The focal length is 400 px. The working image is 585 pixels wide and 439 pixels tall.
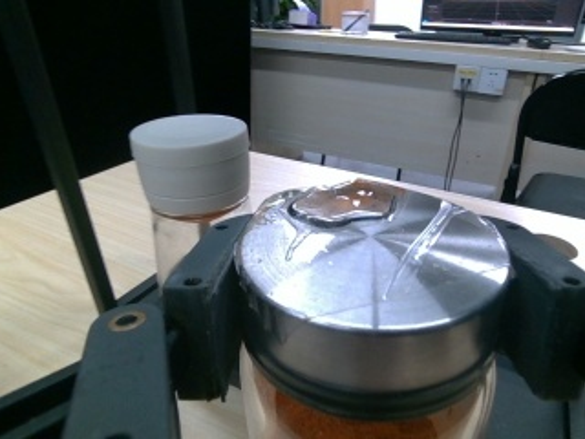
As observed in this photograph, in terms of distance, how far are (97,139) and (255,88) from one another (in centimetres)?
87.3

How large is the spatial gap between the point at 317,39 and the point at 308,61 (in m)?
0.106

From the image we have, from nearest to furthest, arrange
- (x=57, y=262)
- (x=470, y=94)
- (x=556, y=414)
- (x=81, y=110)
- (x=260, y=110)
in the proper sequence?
(x=556, y=414), (x=57, y=262), (x=81, y=110), (x=470, y=94), (x=260, y=110)

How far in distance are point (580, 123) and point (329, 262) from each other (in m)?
1.015

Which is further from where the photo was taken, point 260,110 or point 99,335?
point 260,110

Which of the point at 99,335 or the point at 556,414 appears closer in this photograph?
the point at 99,335

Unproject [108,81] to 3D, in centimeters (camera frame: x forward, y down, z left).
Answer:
(128.7, -42.9, 56.6)

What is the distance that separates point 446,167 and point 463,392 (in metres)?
1.700

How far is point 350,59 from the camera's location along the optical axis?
164.9cm

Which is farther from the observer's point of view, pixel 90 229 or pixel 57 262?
pixel 57 262

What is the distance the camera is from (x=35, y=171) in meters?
1.147

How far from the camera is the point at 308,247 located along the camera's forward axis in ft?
0.279

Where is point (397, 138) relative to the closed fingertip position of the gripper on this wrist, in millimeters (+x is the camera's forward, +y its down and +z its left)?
(1580, -359, -438)

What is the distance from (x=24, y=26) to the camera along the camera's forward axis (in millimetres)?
196

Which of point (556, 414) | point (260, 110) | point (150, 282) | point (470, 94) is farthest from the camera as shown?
point (260, 110)

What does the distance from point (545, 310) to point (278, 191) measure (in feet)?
1.724

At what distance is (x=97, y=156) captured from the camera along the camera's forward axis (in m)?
1.308

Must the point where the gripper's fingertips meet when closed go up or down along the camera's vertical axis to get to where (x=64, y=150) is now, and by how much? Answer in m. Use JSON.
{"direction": "up", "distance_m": 0.044}

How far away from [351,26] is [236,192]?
5.784ft

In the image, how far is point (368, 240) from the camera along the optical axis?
0.085m

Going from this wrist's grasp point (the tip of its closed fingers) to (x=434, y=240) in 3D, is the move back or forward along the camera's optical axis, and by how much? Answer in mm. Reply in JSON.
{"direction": "back", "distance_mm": 27}

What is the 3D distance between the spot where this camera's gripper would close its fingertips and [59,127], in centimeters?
18.5

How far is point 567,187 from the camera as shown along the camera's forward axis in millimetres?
1114

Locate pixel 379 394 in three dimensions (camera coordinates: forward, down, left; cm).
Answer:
(6.7, 3.0, -1.5)

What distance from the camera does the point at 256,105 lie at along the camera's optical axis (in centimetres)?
199.0

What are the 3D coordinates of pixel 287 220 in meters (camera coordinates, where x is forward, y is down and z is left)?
(0.096, 0.000, 0.001)

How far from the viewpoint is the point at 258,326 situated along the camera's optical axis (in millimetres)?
76
